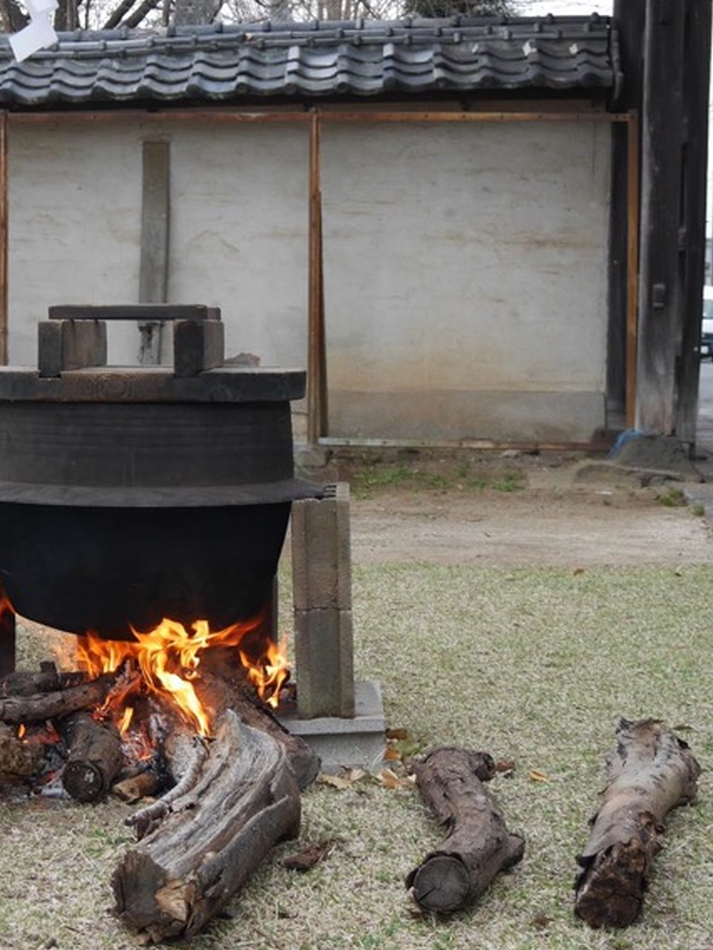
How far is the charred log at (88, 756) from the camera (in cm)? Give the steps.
Edges: (89, 712), (89, 803)
True size ~ 23.6 cm
Apparent size = 803 - 712 = 91 px
Focal length ~ 1710 px
Distance from the camera = focal length * true size / apparent size = 1710 * 23.6 / 91 = 443.5 cm
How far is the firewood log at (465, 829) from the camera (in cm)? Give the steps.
Edges: (448, 745), (448, 917)
True size ~ 38.5 cm
Apparent size = 917 - 745 = 172 px
Distance from the camera = focal length * true size / apparent size = 1710 * 38.5 / 172 = 382.8 cm
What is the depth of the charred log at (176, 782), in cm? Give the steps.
Edges: (190, 731), (139, 840)
True size ~ 30.2 cm
Apparent size = sqrt((190 - 139)**2 + (840 - 731)**2) = 120 px
Distance from the camera = focal length * true size / apparent size = 1710 * 30.2 / 120 = 430.4 cm
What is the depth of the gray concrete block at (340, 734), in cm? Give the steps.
Edges: (283, 724), (386, 724)
True size ~ 28.8 cm
Apparent size = 386 - 283 = 103 px
Distance from the camera = focal length * true size / apparent size = 1710 * 28.8 / 103 = 478.1 cm
